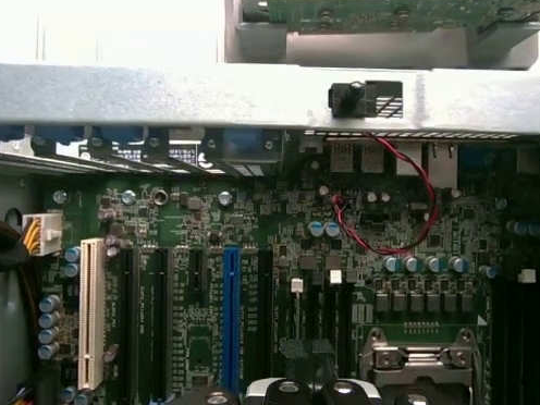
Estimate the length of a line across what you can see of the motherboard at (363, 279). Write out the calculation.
Physical span ≈ 29.6 cm
Edges: (50, 301), (535, 267)
Span in pixels = √((535 − 50)² + (301 − 267)²) = 486 px
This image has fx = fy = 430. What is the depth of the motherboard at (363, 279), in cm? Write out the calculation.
Distance from the camera = focal length × physical span / span in pixels = 430 × 29.6 / 486 = 26.2 cm
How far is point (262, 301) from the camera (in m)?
0.257
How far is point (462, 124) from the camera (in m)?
0.114
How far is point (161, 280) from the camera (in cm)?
24.9
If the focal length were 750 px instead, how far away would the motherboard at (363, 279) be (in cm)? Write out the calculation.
Distance from the camera = focal length × physical span / span in pixels = 750 × 29.6 / 486 = 45.7 cm
